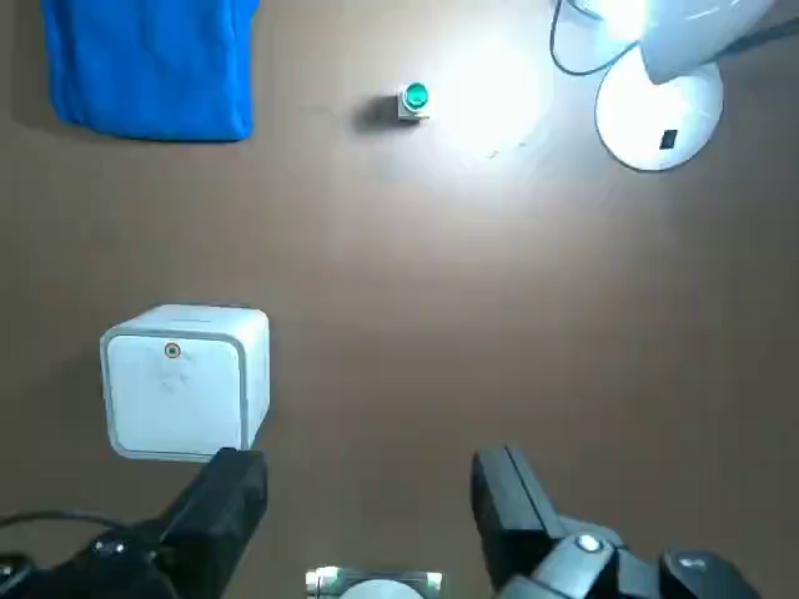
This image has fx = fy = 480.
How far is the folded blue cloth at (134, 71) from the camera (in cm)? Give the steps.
Real size ≈ 21.1 cm
Opposite edges: (48, 71), (251, 71)
Size in pixels = 251 − 48 = 203 px
Depth = focal length × real size ÷ size in pixels = 480 × 21.1 ÷ 203 = 49.9 cm
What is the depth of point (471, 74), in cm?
53.5
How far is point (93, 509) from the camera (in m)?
0.674
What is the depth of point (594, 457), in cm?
66.5
